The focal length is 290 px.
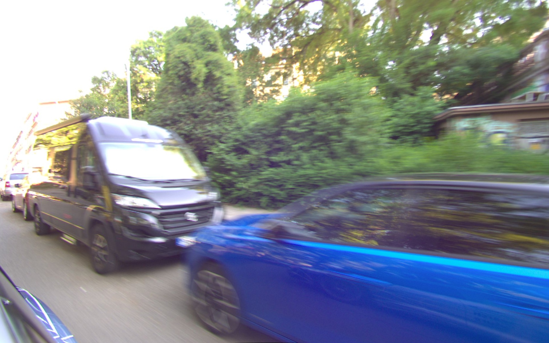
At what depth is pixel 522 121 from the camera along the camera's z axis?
32.5ft

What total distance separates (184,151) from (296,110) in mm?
5109

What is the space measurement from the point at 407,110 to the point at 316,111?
21.1 ft

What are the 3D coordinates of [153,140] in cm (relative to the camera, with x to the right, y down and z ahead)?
(-218, -55, 531)

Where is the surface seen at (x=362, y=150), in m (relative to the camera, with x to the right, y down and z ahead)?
(2.69, -0.56, 8.31)

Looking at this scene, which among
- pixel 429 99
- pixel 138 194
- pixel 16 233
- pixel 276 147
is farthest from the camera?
pixel 429 99

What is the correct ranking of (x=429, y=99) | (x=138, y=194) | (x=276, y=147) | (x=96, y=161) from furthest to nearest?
(x=429, y=99)
(x=276, y=147)
(x=96, y=161)
(x=138, y=194)

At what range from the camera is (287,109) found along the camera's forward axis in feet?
31.0

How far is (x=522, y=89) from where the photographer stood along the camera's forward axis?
1340 cm

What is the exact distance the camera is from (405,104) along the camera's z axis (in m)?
12.7

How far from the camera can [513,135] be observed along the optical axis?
852 cm

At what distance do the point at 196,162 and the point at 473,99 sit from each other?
750 inches

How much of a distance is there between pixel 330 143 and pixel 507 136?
6.33 metres

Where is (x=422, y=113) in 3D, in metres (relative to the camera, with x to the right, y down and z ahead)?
(6.51, -2.38, 12.22)

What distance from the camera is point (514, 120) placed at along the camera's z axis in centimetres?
980

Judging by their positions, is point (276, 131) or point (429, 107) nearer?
point (276, 131)

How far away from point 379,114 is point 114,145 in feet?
20.0

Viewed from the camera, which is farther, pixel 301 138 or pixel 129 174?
pixel 301 138

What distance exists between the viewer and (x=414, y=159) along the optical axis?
273 inches

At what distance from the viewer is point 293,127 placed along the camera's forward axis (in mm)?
9174

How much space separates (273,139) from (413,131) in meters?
6.46

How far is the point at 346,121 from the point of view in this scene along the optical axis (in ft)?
28.2

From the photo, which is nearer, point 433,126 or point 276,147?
point 276,147
